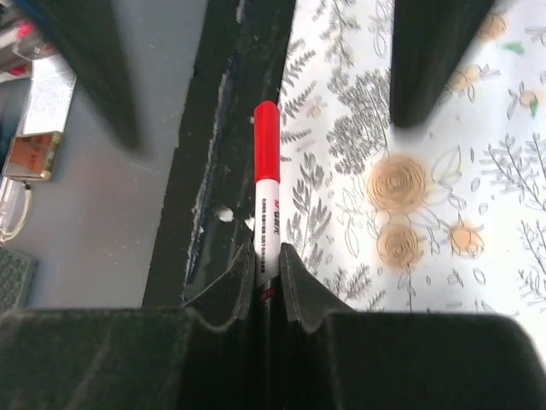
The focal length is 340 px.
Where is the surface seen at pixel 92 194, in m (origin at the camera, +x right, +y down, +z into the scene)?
(-0.233, -0.019, 0.430)

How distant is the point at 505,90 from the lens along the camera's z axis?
0.662 feet

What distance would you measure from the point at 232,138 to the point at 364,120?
0.418 feet

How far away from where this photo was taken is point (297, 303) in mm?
86

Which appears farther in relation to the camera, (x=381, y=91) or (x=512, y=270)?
(x=381, y=91)

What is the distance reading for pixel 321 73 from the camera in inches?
10.89

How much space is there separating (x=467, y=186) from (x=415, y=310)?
82 mm

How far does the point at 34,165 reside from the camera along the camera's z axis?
1.671 feet

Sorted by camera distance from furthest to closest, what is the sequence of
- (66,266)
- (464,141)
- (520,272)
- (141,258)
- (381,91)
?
1. (66,266)
2. (141,258)
3. (381,91)
4. (464,141)
5. (520,272)

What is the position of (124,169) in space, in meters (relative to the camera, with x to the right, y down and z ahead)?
(-0.179, -0.047, 0.401)

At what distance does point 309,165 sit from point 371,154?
0.05m

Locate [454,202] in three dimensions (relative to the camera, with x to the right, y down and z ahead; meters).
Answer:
(0.111, -0.004, 0.205)

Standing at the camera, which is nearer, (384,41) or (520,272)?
(520,272)

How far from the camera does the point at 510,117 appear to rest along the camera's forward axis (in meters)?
0.20

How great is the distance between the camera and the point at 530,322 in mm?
174

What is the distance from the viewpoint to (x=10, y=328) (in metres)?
0.04

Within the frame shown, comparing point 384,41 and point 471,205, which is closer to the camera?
point 471,205

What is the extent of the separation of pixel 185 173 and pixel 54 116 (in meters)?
0.35

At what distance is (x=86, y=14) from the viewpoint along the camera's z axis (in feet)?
0.27

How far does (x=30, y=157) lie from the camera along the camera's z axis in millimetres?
525

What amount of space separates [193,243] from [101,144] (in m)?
0.23

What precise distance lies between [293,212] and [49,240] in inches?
15.41

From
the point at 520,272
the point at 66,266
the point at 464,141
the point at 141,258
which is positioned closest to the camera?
the point at 520,272
